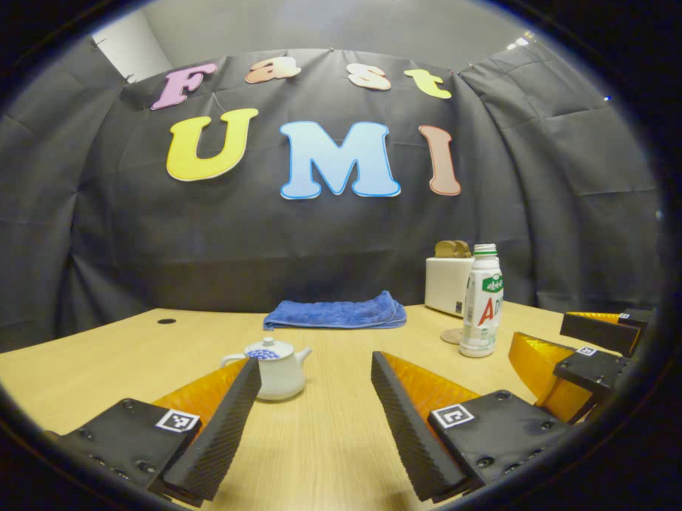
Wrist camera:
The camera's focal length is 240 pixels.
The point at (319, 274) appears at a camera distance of 68.0 cm.
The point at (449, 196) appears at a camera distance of 74.9 cm.
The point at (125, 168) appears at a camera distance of 57.6 cm.
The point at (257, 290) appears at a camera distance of 66.5 cm.
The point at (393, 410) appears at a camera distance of 8.7 cm.
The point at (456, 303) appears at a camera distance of 55.3 cm.
